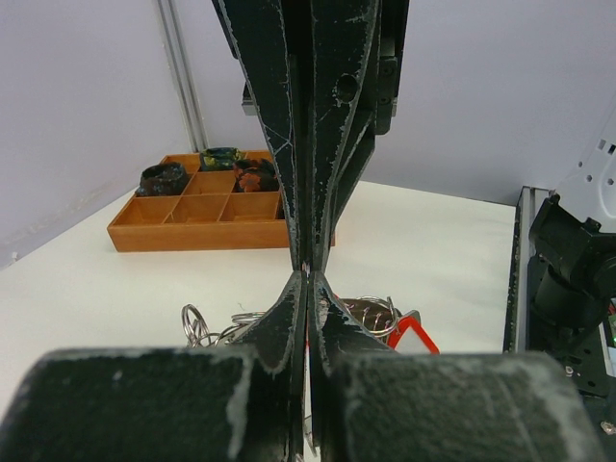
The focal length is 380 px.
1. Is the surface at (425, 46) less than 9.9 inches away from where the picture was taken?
no
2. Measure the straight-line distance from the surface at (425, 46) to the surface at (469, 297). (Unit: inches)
16.3 inches
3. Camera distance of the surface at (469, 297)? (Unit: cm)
47.3 centimetres
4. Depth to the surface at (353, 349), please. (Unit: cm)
7.6 centimetres
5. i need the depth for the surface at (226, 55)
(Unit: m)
0.781 metres
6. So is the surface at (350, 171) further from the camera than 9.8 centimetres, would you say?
yes
